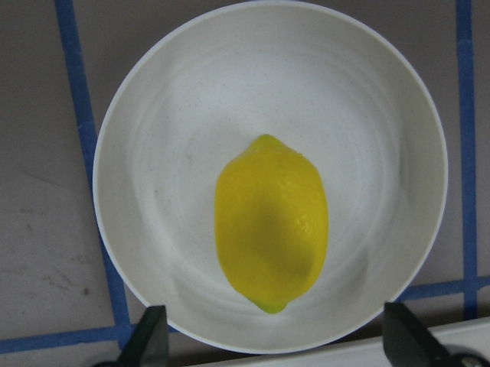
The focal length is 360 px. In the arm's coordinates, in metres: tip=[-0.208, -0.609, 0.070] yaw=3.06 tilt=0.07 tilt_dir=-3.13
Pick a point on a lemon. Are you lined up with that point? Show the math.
Lemon: pixel (271, 214)
Spot straight below the gripper: (268, 298)
Error right in the image ≈ 0.001 m
Error up in the image ≈ 0.043 m
Image right, in the arm's axes = (cos(yaw), sin(yaw)) = (cos(3.06), sin(3.06)) = (-0.997, 0.082)
Image up, in the arm's axes = (-sin(yaw), cos(yaw)) = (-0.082, -0.997)
Move = error right · image right + error up · image up = 0.001 · (-0.997, 0.082) + 0.043 · (-0.082, -0.997) = (-0.005, -0.043) m
Goal = tip + move = (-0.208, -0.609) + (-0.005, -0.043) = (-0.213, -0.652) m
Distance to move = √((-0.005)² + (-0.043)²) = 0.043 m
Lined up (within 0.02 m)? 0.043 ≥ 0.02, so no
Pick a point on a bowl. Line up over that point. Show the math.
Bowl: pixel (295, 72)
Spot straight below the gripper: (268, 298)
Error right in the image ≈ 0.023 m
Error up in the image ≈ 0.116 m
Image right, in the arm's axes = (cos(yaw), sin(yaw)) = (cos(3.06), sin(3.06)) = (-0.997, 0.082)
Image up, in the arm's axes = (-sin(yaw), cos(yaw)) = (-0.082, -0.997)
Move = error right · image right + error up · image up = 0.023 · (-0.997, 0.082) + 0.116 · (-0.082, -0.997) = (-0.032, -0.114) m
Goal = tip + move = (-0.208, -0.609) + (-0.032, -0.114) = (-0.240, -0.723) m
Distance to move = √((-0.032)² + (-0.114)²) = 0.118 m
Lined up before the move (within 0.02 m)? 0.118 ≥ 0.02, so no
